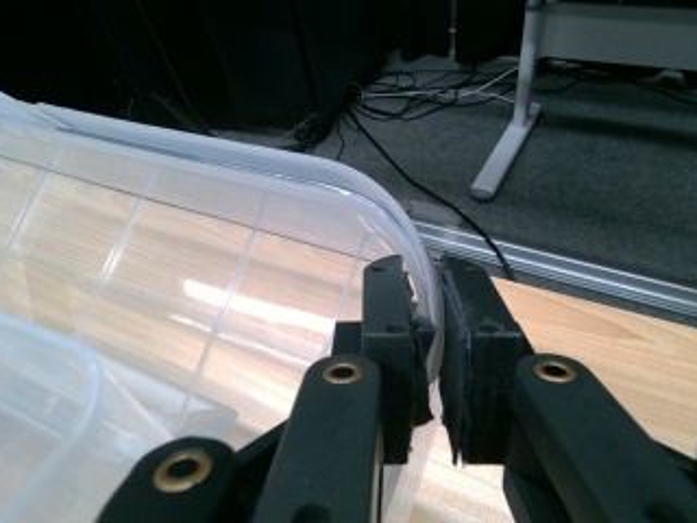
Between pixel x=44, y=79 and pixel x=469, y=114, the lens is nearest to pixel x=44, y=79.
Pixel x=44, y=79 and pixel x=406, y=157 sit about 1.00 m from each other.
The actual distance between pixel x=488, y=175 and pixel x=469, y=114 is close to 0.39 m.
